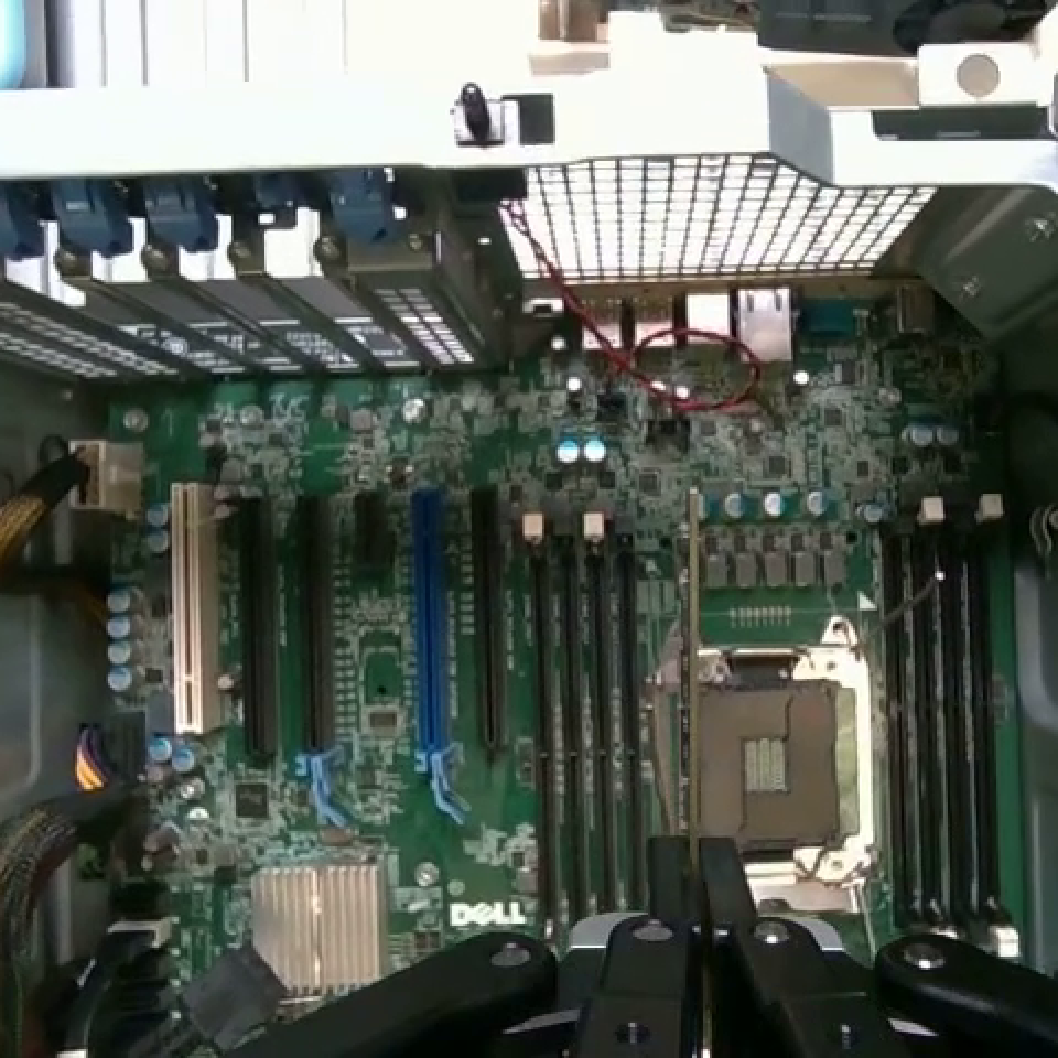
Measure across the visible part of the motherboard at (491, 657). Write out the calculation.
Actual span ≈ 31.7 cm
Edges: (112, 691), (1007, 611)
Span in the image = √((1007 − 112)² + (691 − 611)²) = 899 px
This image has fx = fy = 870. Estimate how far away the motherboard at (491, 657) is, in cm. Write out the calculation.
Distance = focal length × actual span / span in the image = 870 × 31.7 / 899 = 30.7 cm
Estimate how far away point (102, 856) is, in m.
0.28
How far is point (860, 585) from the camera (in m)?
0.31
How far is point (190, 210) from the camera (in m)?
0.19
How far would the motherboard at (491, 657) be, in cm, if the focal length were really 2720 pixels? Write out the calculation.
Distance = focal length × actual span / span in the image = 2720 × 31.7 / 899 = 95.9 cm
